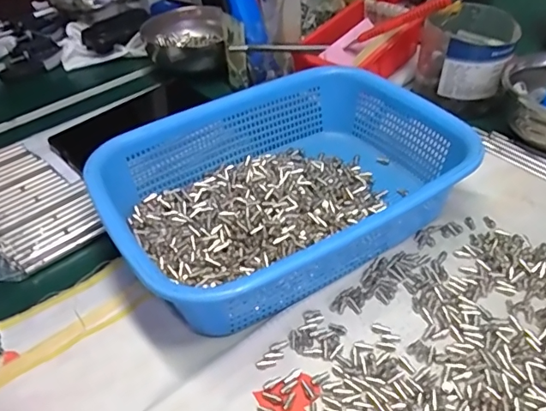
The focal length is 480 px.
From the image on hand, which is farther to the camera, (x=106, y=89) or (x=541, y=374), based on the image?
(x=106, y=89)

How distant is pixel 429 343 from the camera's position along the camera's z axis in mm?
323

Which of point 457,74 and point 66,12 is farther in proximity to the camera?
point 66,12

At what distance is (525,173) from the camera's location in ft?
1.421

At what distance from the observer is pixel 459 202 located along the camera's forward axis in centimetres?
41.8

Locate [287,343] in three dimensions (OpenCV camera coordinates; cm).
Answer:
(1.0, 9.6, 32.8)

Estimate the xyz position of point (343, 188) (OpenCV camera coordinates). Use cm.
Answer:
(6.4, -1.6, 43.5)

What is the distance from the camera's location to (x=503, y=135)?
488 millimetres

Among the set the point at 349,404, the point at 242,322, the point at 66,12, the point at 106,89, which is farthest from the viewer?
the point at 66,12

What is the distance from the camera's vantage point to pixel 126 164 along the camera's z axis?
41.1cm

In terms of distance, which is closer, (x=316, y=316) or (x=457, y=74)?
(x=316, y=316)

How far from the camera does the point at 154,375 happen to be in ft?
1.047

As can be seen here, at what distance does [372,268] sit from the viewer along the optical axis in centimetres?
37.2

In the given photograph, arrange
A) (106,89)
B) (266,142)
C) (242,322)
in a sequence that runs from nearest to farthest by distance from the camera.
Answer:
(242,322) → (266,142) → (106,89)

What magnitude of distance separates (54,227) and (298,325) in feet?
0.756

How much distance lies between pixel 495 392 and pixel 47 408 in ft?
0.924

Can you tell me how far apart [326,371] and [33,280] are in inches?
9.77

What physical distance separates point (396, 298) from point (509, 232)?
0.394ft

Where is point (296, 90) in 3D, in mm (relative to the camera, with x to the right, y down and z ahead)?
(23, -113, 473)

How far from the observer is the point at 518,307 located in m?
0.339

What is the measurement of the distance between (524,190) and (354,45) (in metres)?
0.245

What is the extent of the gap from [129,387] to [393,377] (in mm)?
173

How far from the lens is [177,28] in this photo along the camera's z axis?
64.7 centimetres
